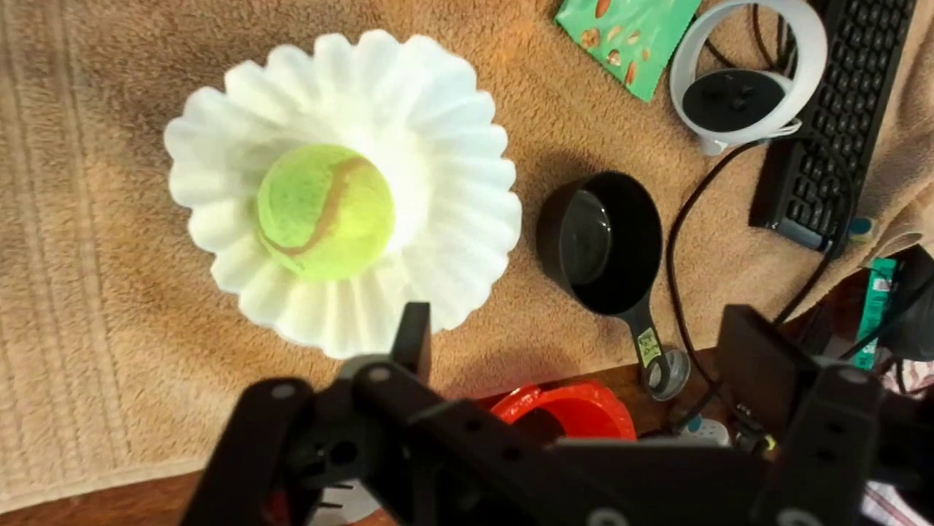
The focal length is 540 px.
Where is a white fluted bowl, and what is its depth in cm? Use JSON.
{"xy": [467, 240], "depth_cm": 29.4}
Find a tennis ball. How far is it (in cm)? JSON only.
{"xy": [325, 212], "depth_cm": 23.5}
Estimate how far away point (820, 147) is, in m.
0.444
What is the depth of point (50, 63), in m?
0.229
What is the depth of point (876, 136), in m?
0.493
